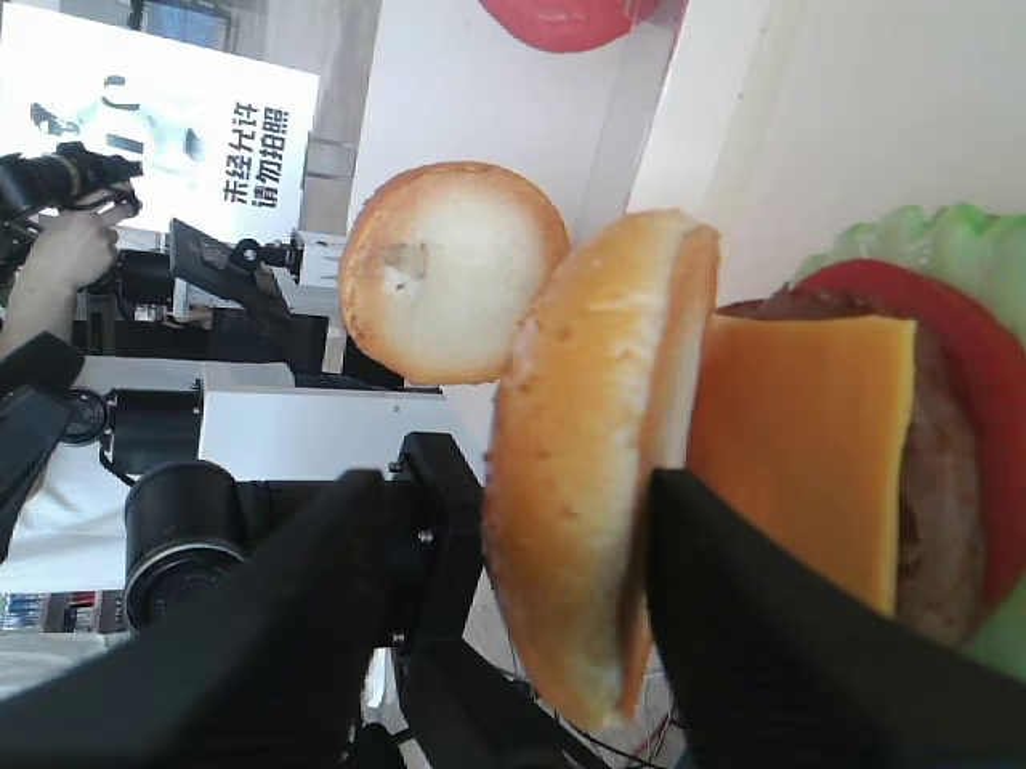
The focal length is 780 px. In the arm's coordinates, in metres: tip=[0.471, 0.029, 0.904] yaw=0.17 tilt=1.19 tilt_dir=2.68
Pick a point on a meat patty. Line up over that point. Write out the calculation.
Meat patty: pixel (938, 489)
Going straight down, the gripper lands at: (514, 519)
Offset right in the picture ≈ 0.026 m
Offset up in the picture ≈ 0.005 m
Picture right, in the arm's axes = (cos(yaw), sin(yaw)) = (cos(0.17), sin(0.17)) = (0.986, 0.169)
Picture up, in the arm's axes = (-sin(yaw), cos(yaw)) = (-0.169, 0.986)
Move = offset right · picture right + offset up · picture up = 0.026 · (0.986, 0.169) + 0.005 · (-0.169, 0.986) = (0.025, 0.009) m
New position = tip + move = (0.471, 0.029) + (0.025, 0.009) = (0.496, 0.038) m
Length of the move = √(0.025² + 0.009²) = 0.027 m
Lined up to begin with (within 0.02 m)? 0.027 ≥ 0.02, so no
